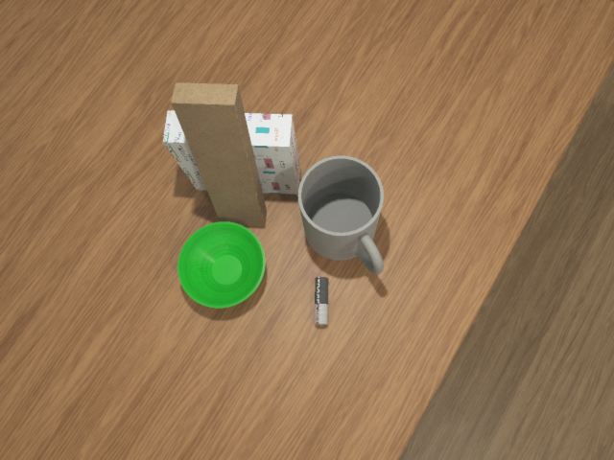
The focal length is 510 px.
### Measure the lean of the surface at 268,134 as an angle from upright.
~90°

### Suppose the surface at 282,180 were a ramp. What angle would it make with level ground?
~90°

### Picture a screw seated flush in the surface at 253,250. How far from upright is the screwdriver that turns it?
~49°

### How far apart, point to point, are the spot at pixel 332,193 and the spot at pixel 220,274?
~16 centimeters

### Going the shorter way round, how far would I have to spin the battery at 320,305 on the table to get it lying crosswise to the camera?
~88°

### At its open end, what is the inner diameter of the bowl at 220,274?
~9 centimeters

